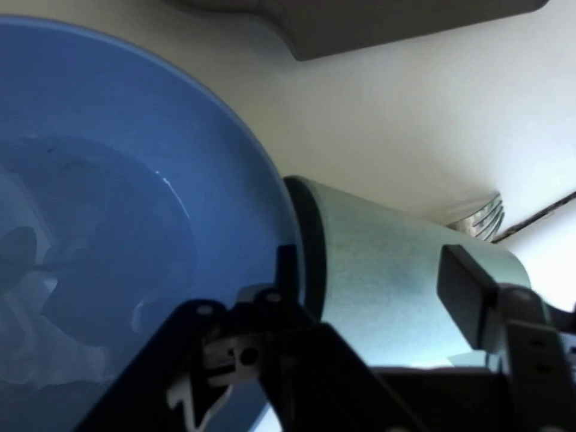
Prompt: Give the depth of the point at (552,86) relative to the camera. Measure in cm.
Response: 30.1 centimetres.

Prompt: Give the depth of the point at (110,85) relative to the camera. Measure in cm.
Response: 15.0 centimetres.

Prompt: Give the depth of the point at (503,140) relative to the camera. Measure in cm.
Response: 28.9 centimetres.

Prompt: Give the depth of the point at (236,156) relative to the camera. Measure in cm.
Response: 16.0 centimetres.

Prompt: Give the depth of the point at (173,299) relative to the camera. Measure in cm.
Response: 20.7 centimetres.

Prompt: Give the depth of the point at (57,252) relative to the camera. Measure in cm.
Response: 18.7 centimetres.

